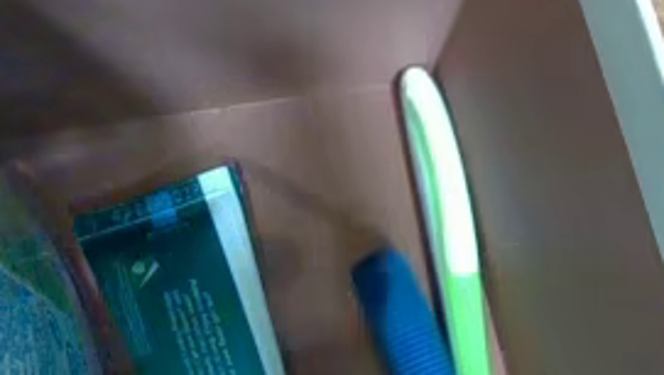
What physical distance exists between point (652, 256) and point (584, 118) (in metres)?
0.024

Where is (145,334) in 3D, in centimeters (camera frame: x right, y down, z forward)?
(-3.5, 2.8, 15.8)

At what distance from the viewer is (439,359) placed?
16.6cm

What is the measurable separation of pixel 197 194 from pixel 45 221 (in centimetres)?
3.1

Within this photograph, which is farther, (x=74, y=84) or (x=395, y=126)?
(x=395, y=126)

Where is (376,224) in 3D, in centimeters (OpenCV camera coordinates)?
(1.0, 0.8, 17.8)

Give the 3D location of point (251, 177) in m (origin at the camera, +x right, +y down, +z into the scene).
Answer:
(-0.017, -0.002, 0.180)

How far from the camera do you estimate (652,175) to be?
0.328 ft

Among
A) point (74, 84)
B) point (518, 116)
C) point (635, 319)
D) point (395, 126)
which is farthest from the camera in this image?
point (395, 126)

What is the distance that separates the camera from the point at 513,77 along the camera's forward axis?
0.139 m

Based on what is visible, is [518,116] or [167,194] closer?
[518,116]

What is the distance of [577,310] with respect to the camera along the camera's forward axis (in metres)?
0.131

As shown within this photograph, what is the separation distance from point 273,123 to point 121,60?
3.7 cm

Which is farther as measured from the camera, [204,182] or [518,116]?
[204,182]

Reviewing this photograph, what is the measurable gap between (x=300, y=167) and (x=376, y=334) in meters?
0.041

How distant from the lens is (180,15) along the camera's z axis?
14.9cm

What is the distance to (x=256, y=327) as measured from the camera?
153 mm

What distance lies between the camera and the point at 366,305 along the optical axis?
0.171m

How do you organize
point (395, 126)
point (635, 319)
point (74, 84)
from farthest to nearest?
point (395, 126) > point (74, 84) > point (635, 319)

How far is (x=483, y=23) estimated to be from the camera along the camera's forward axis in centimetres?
14.6

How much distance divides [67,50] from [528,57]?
0.081m

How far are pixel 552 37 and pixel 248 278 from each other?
75 mm

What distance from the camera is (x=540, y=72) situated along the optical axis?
0.417ft
